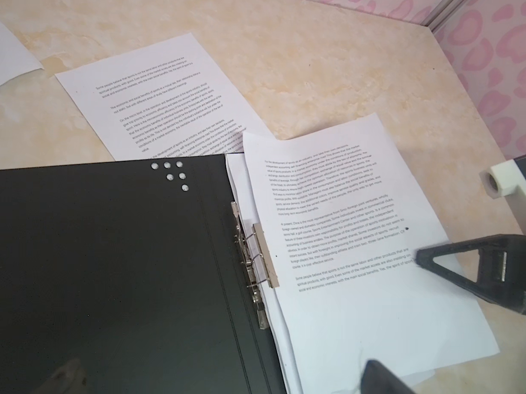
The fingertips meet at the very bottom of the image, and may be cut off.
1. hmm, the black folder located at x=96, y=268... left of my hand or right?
That's left.
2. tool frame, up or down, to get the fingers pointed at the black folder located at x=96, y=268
Move the gripper down.
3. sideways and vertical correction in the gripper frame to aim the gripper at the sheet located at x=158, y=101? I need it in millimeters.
Go 76mm to the left and 42mm up.
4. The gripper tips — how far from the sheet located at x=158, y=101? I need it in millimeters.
344mm.
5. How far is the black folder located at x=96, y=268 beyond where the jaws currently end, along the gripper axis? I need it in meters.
Looks like 0.163m.
